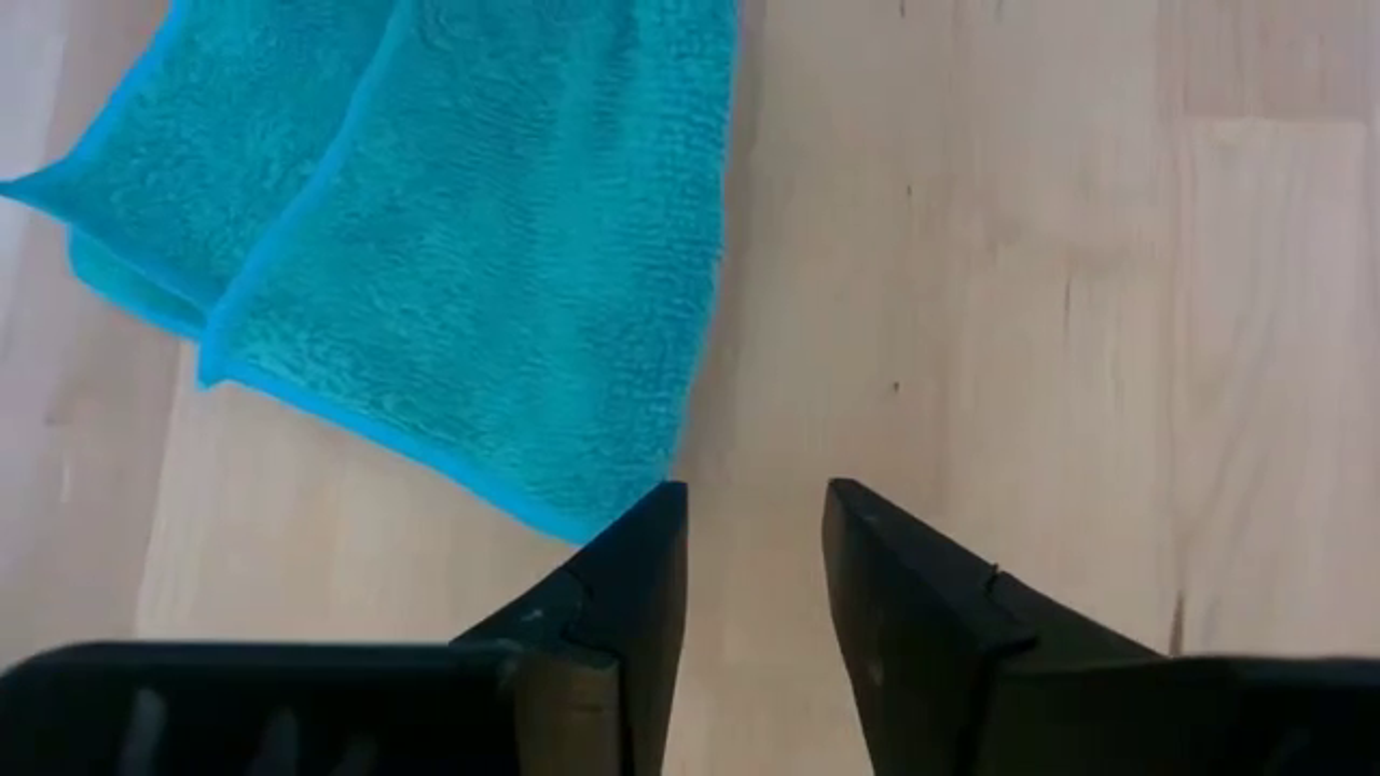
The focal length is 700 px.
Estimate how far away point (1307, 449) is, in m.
0.153
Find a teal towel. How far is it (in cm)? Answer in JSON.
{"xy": [384, 190], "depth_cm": 16.3}
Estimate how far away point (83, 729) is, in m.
0.036
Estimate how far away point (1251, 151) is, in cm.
16.3
